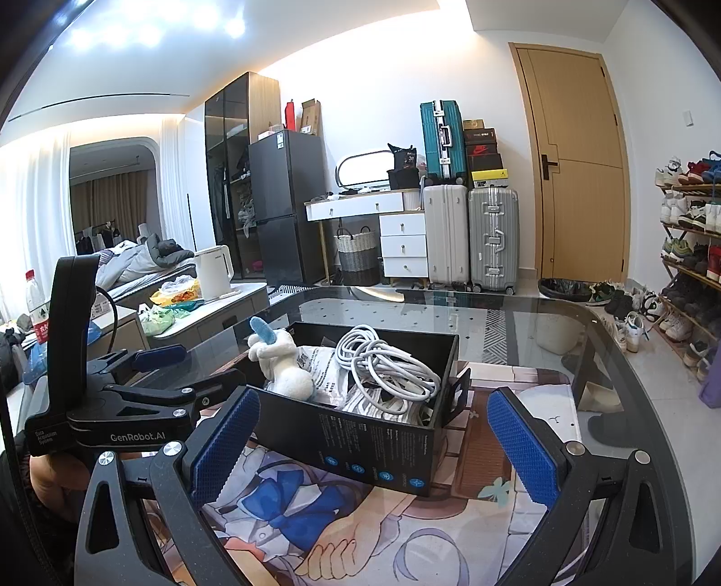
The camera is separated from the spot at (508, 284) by 5.6 feet.
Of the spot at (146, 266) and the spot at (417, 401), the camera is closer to the spot at (417, 401).
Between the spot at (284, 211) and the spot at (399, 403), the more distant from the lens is the spot at (284, 211).
